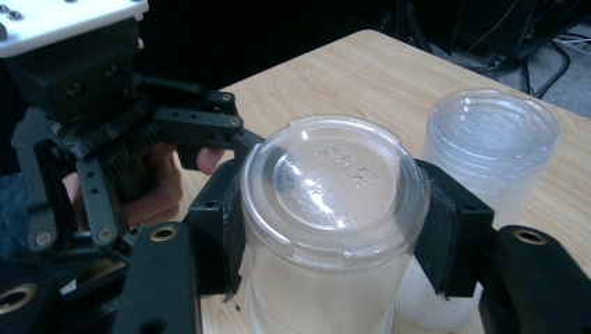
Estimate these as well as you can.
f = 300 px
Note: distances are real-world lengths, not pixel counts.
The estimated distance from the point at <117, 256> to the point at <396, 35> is 1572 mm.
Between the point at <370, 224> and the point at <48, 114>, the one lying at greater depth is the point at <48, 114>.
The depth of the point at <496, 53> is 1403 mm.
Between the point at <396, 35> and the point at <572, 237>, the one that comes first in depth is the point at <572, 237>.
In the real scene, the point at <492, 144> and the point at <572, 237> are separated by 238 mm, point to point.
